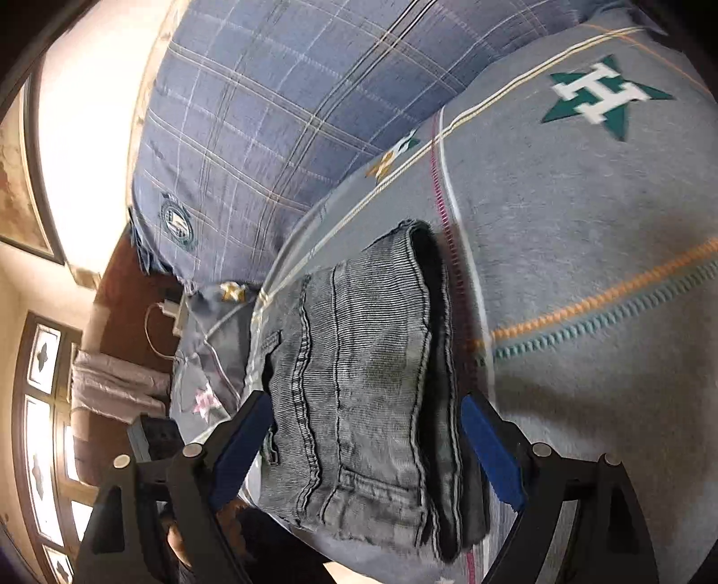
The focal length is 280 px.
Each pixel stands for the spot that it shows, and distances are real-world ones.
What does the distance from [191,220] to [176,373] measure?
425 mm

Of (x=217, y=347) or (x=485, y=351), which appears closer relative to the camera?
(x=485, y=351)

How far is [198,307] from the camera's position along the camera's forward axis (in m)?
0.65

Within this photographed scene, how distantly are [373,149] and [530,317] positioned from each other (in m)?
0.36

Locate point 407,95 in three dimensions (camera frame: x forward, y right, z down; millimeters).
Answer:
(284, 60, -295)

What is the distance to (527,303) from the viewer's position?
0.417 ft

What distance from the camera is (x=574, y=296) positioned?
0.10m

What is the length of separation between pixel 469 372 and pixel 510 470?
0.281 ft

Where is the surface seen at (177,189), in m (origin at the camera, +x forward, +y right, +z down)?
(0.455, -0.404, -0.271)

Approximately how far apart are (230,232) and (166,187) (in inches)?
7.94

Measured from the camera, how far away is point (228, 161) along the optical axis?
0.40 meters

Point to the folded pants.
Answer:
(359, 382)

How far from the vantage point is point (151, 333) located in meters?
0.68

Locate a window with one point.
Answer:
(41, 427)

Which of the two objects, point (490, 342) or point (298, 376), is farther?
point (298, 376)

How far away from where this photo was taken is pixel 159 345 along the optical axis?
695 mm

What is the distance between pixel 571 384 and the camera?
9.8cm

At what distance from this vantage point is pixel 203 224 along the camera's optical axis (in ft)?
1.73

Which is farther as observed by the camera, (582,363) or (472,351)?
(472,351)
